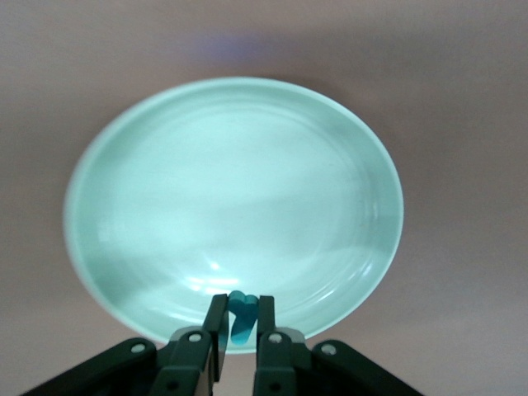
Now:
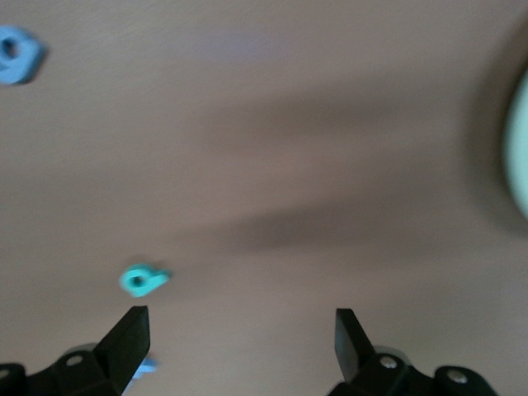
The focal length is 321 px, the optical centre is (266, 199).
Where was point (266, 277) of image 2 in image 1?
out of view
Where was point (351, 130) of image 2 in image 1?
out of view
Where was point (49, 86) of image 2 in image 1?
out of view
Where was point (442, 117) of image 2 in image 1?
[42, 237]
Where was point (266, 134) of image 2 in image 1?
out of view
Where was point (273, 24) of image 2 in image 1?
out of view
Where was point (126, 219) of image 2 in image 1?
out of view
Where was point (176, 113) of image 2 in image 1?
out of view
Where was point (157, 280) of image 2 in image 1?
out of view
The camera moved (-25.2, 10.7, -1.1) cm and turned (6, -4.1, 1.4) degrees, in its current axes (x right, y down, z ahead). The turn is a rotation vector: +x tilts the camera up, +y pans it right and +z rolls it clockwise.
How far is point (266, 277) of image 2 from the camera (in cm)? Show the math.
Same point in image 1: out of view, so can't triangulate
Depth ≈ 26.6 cm
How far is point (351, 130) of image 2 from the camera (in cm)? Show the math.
Same point in image 1: out of view, so can't triangulate
Depth ≈ 22.3 cm
